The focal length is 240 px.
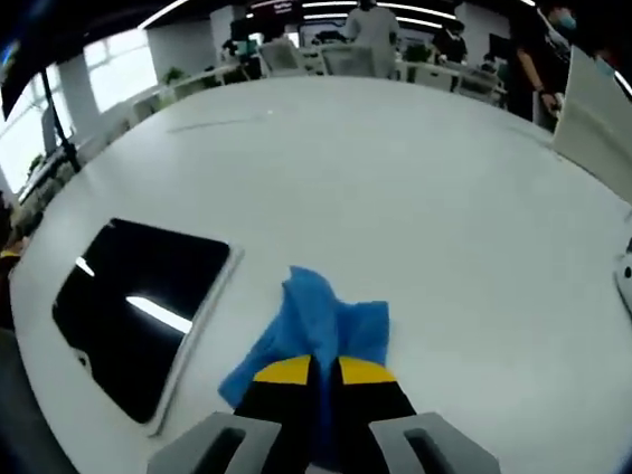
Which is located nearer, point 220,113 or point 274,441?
point 274,441

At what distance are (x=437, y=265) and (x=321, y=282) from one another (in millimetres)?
95

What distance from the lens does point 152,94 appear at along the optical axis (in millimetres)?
3045

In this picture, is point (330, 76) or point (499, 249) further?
point (330, 76)

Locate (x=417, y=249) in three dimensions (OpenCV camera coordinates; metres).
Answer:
(0.080, 0.009, 0.174)

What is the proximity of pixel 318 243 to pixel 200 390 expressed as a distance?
13.6 cm

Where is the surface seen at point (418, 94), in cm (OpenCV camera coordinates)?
(31.5, -44.5, 58.2)

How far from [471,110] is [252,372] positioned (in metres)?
0.791

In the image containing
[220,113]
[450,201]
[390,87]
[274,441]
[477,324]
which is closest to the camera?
[274,441]

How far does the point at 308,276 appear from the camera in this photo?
135 millimetres

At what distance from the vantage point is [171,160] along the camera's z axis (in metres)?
0.331

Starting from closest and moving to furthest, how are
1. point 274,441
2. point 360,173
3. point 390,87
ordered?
1. point 274,441
2. point 360,173
3. point 390,87

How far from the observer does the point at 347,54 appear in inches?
47.40

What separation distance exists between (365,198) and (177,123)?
594 millimetres

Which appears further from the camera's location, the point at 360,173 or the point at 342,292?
the point at 360,173

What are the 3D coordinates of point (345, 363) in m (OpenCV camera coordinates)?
(0.013, 0.057, 0.095)

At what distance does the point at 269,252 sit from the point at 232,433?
0.140 meters

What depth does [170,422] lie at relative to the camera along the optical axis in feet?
0.297

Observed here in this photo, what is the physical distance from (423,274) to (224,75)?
13.995ft

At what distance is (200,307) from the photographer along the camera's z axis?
0.466 feet

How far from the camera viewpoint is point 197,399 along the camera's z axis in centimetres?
10.4

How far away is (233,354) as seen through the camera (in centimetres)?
12.5

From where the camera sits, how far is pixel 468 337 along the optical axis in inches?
4.80
